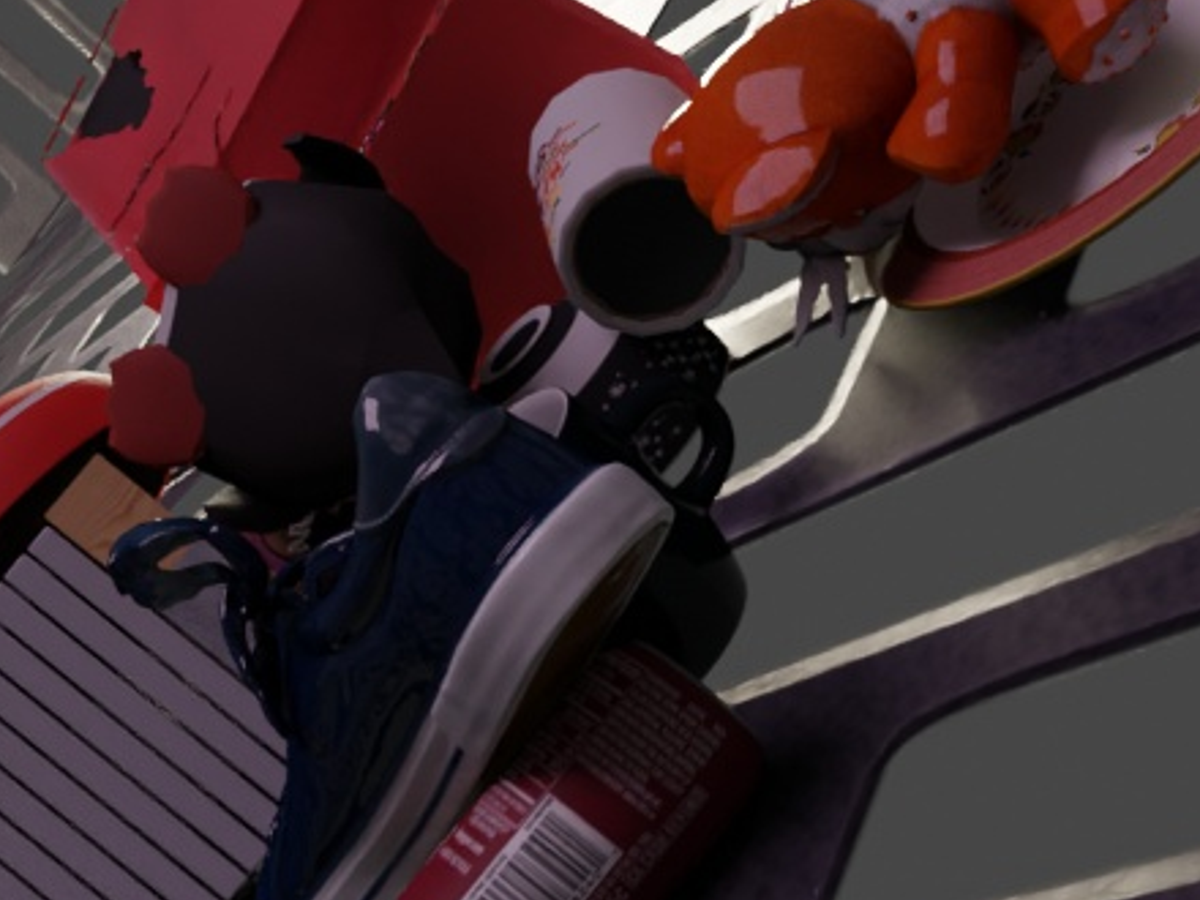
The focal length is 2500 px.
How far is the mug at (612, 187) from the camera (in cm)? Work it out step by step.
Endpoints: (583, 75), (675, 330)
True span: about 10.8 cm
Span in the image = sqrt((675 - 583)^2 + (330 - 75)^2) = 271 px
Depth = focal length * true span / span in the image = 2500 * 10.8 / 271 = 99.6 cm
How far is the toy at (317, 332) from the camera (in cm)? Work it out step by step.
Endpoints: (370, 160), (238, 498)
True span: about 15.0 cm
Span in the image = sqrt((370 - 238)^2 + (498 - 160)^2) = 363 px
Depth = focal length * true span / span in the image = 2500 * 15.0 / 363 = 103.3 cm
